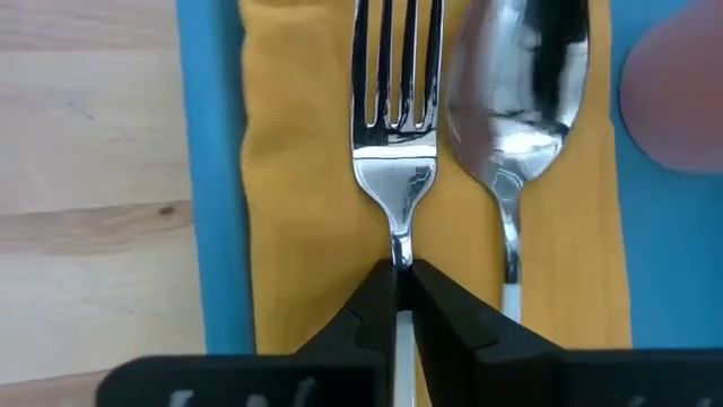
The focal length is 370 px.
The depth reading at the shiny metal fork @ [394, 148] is 107 mm.
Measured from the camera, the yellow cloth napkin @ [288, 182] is 106 mm away.
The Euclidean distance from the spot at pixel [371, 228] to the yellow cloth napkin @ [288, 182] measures 28 mm.
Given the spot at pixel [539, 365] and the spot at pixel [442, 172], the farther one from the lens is the spot at pixel [442, 172].
